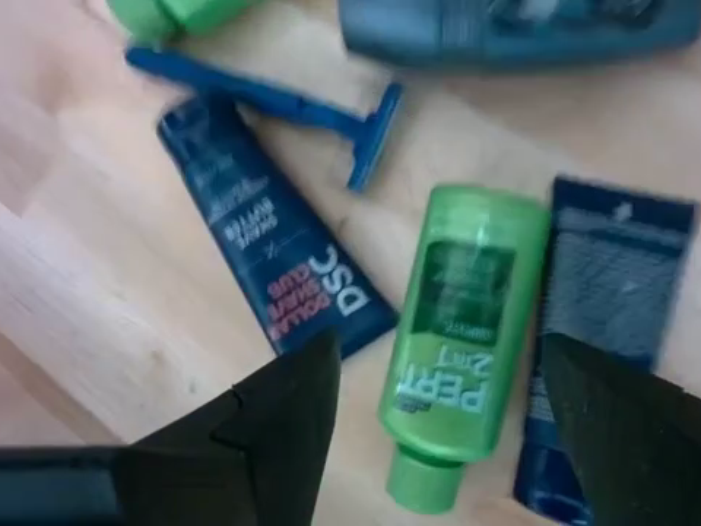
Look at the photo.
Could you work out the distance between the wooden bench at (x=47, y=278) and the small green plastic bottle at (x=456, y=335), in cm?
17.4 cm
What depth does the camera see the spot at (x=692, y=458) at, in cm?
5.5 cm
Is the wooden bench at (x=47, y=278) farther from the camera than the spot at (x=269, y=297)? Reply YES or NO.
YES
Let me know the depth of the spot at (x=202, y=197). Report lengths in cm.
16.5 cm
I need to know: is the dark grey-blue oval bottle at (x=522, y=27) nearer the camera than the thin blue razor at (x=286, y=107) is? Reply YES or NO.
YES
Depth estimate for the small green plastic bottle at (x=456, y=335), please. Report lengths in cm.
13.5 cm
